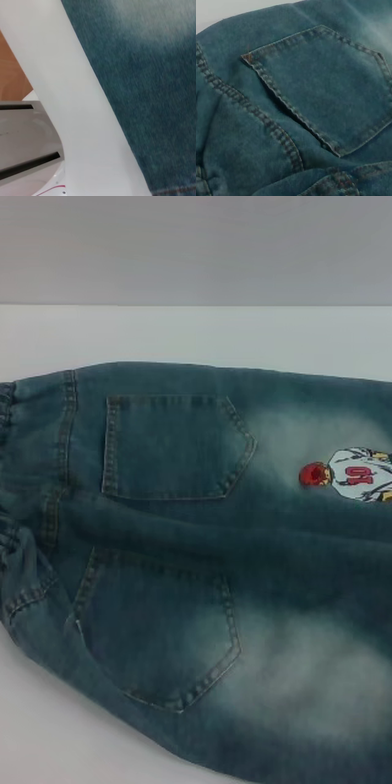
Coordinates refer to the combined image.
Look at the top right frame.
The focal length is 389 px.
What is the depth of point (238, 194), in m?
0.282
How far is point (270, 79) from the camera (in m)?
0.366
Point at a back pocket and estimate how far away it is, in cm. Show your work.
Pixel: (329, 88)
Edges: (291, 35), (379, 132)
Size in the image = sqrt((379 - 291)^2 + (132 - 35)^2) = 131 px
Real size ≈ 13.4 cm
Distance from the camera = focal length * real size / size in the image = 389 * 13.4 / 131 = 39.8 cm
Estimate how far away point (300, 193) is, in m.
0.287
